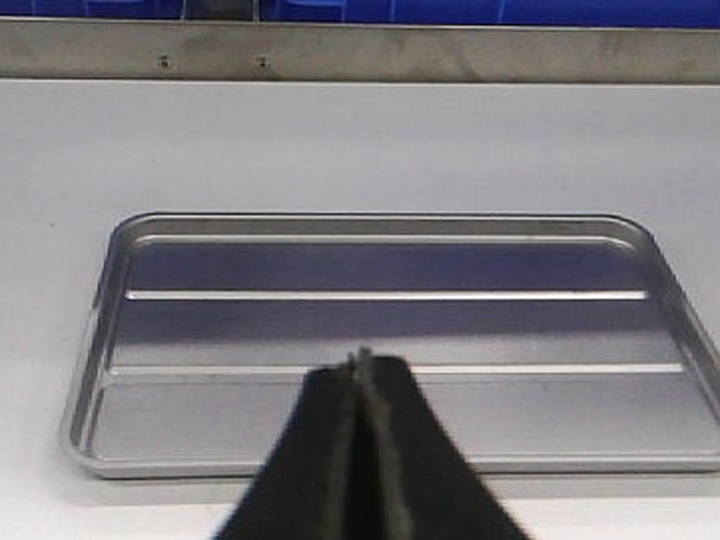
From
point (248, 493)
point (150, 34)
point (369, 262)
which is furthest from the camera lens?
point (150, 34)

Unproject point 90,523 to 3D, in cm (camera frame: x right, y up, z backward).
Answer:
(-8.3, -7.8, -31.3)

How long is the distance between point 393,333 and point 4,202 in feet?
0.65

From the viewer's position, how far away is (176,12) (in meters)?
0.56

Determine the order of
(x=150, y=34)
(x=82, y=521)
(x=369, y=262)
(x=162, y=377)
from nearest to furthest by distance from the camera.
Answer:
(x=82, y=521) < (x=162, y=377) < (x=369, y=262) < (x=150, y=34)

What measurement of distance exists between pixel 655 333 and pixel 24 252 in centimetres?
26.5

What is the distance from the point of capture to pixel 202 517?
1.041 ft

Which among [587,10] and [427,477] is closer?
[427,477]

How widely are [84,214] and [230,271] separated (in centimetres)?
8.3

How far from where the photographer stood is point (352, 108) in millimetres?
547

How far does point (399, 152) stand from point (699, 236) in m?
0.15

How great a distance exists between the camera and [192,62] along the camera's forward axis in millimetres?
562

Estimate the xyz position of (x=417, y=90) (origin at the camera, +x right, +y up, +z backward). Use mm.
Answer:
(34, 105, -570)

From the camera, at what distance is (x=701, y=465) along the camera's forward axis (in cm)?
34.1

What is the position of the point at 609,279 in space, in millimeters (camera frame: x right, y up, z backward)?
(107, -4, -426)

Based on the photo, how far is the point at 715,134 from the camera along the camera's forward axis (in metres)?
0.54

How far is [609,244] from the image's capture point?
0.45 meters

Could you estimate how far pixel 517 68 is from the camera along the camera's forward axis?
1.910 feet

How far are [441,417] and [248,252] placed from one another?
0.12m

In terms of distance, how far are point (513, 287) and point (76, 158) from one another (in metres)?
0.23

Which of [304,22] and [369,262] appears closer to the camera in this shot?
[369,262]

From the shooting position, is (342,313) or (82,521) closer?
(82,521)

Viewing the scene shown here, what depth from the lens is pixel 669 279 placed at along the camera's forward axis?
417 mm
